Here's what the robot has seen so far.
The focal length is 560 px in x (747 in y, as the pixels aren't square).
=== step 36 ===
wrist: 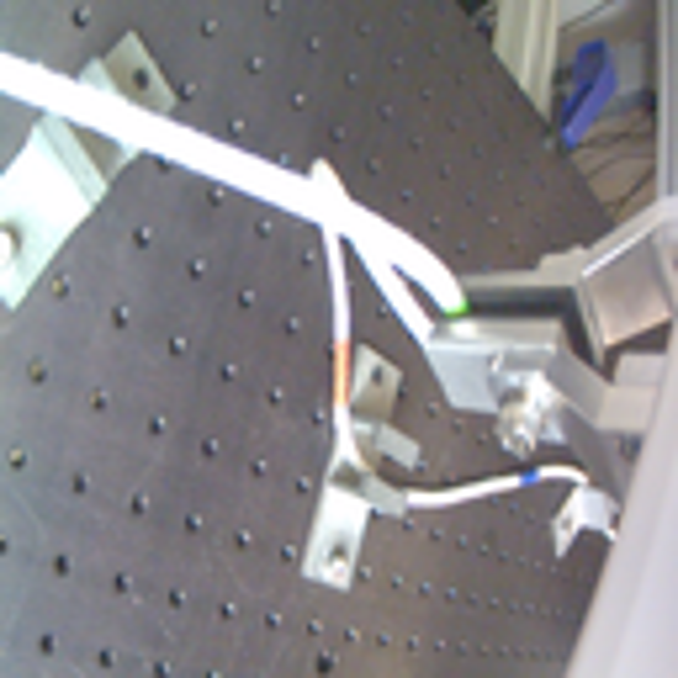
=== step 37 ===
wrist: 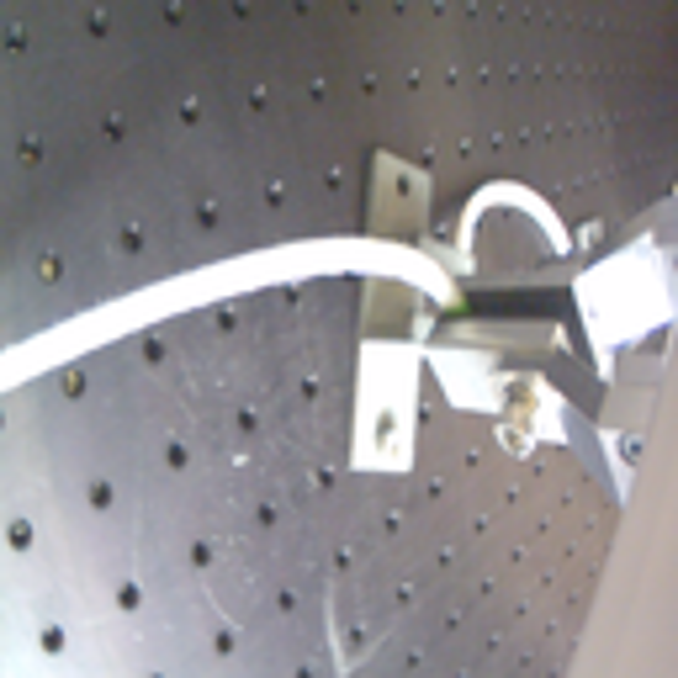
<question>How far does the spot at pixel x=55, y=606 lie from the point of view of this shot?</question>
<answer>It's 13.4 cm away.</answer>
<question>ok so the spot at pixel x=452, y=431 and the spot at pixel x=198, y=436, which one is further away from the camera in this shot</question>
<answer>The spot at pixel x=452, y=431 is the farther one.</answer>
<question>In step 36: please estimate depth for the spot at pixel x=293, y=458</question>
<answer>Somewhere near 24.8 cm.</answer>
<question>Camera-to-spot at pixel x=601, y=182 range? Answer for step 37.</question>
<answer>About 31.3 cm.</answer>
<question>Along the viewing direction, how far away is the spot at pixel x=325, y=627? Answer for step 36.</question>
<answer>Roughly 26.0 cm.</answer>
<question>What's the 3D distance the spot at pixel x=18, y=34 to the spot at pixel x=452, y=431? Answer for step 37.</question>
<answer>Estimated: 19.2 cm.</answer>
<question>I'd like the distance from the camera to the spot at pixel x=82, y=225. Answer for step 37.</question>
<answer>Estimated at 14.1 cm.</answer>
